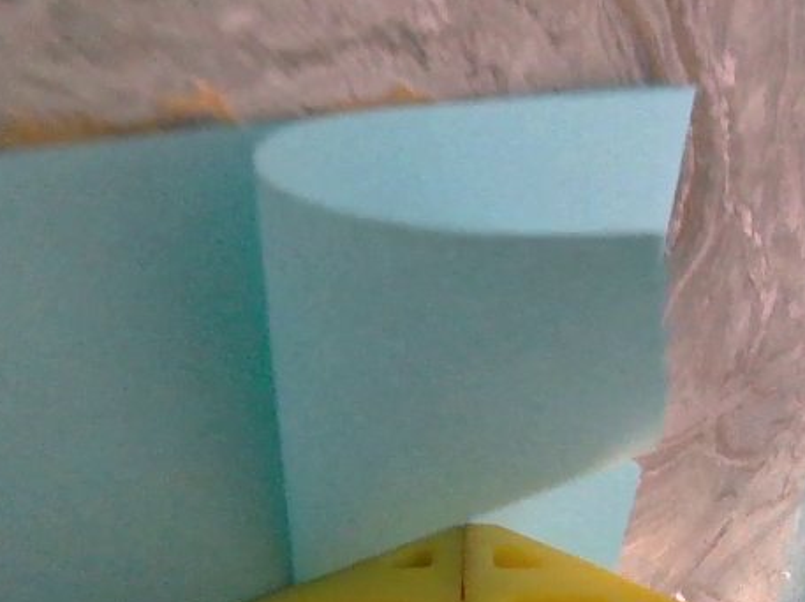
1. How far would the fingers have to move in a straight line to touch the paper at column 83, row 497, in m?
0.053 m
